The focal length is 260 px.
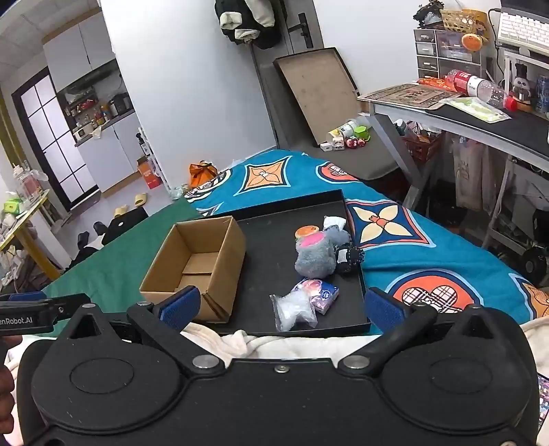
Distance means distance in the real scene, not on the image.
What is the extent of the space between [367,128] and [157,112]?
1263 millimetres

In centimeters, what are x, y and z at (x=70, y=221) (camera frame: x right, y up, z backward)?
(-239.4, 5.5, -217.2)

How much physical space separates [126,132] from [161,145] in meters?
1.054

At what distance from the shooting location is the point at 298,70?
33.64 inches

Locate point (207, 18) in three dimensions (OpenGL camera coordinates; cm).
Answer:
(-47.2, 130.6, -116.8)

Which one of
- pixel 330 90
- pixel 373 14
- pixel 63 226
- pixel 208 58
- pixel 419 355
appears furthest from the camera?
pixel 63 226

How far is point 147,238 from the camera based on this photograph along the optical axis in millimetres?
680

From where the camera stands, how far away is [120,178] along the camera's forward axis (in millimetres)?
2275

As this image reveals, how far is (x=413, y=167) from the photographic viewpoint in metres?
0.673

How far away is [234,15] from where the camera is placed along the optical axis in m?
0.936

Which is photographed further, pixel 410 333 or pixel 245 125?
pixel 245 125

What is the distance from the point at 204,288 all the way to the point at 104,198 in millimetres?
2604

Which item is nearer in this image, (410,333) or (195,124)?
(410,333)

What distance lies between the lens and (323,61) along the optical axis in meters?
0.894

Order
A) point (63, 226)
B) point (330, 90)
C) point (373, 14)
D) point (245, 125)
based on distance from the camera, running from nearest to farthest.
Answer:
point (373, 14), point (330, 90), point (245, 125), point (63, 226)

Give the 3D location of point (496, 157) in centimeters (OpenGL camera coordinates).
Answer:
(59.0, 19.0, -50.4)

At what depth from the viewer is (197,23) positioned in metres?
1.162

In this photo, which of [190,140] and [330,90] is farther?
[190,140]

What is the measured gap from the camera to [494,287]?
0.302 meters

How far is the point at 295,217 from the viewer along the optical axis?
0.562 metres

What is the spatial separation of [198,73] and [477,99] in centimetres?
153.2

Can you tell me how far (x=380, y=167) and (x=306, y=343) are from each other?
0.558 metres

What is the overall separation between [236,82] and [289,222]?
54.14 inches
